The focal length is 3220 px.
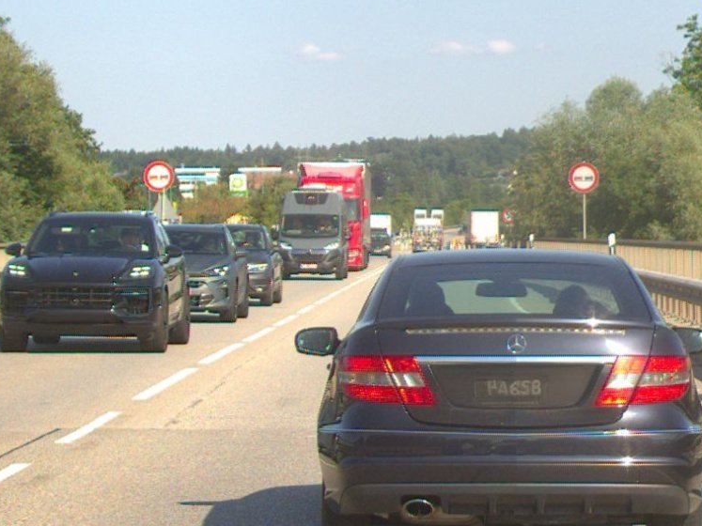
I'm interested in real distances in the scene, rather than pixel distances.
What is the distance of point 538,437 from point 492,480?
255 millimetres

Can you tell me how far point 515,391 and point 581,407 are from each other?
296 mm

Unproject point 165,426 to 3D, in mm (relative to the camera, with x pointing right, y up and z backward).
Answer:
(-1434, -1262, -24967)

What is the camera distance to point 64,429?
24712 millimetres

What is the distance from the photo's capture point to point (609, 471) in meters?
12.9

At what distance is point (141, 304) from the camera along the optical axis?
3827 cm

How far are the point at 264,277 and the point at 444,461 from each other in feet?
128

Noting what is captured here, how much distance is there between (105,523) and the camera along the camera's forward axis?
54.5ft

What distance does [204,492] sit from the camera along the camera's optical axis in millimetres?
18545

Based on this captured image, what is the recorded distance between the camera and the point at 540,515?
12896 millimetres

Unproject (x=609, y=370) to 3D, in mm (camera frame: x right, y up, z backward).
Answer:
(1047, -432, -13017)

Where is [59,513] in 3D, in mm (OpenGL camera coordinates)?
(-1554, -1328, -17270)

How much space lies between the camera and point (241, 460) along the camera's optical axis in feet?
70.1

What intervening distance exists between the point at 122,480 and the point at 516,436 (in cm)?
690

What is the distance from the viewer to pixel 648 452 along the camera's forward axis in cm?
1297

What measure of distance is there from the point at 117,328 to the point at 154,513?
21.1 metres

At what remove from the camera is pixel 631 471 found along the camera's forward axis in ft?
42.4

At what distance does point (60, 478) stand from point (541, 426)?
7.03 metres
